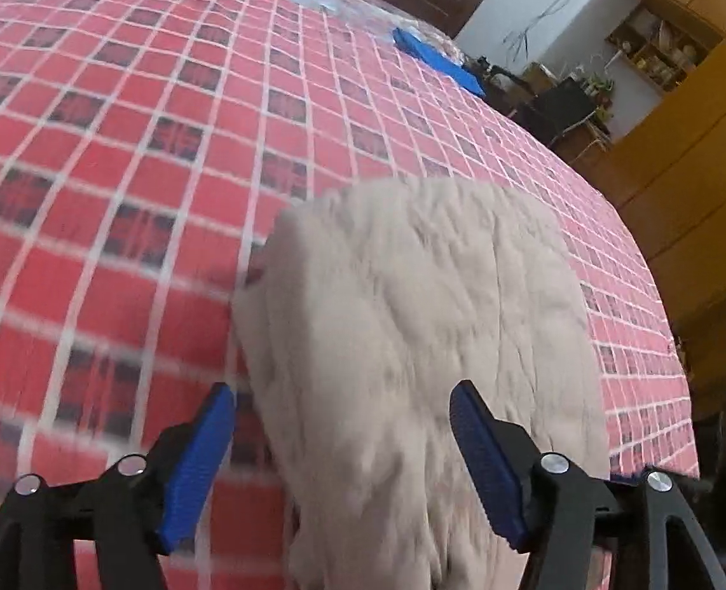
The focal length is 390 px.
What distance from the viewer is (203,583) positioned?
13.7cm

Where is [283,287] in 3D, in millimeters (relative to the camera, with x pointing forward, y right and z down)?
(162, -34, -3)

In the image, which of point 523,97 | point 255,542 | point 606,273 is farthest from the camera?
point 523,97

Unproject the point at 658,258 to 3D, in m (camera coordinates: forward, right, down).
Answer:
(1.514, 1.468, -0.166)

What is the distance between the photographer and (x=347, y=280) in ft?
0.520

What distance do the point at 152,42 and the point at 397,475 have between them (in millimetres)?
424

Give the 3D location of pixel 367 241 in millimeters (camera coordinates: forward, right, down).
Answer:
(168, 2, -23)

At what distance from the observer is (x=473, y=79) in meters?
1.639

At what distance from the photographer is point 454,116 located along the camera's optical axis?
558mm

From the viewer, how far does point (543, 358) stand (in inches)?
7.78

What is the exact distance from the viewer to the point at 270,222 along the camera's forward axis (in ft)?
0.872

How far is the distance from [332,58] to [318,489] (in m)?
0.507

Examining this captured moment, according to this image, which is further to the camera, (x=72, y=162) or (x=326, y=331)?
(x=72, y=162)

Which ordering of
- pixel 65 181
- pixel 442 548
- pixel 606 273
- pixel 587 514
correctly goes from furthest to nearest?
pixel 606 273 > pixel 65 181 > pixel 442 548 > pixel 587 514

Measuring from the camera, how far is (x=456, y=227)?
19.6 cm

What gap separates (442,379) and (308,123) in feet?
0.950

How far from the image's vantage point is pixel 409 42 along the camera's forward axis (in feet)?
4.731

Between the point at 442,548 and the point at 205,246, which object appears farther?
the point at 205,246

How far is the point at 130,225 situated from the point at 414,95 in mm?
460

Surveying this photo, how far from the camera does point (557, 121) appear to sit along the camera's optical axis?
6.791 feet

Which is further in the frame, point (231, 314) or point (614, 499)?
point (231, 314)

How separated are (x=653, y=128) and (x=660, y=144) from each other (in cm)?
12.2

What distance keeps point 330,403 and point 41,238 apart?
190mm
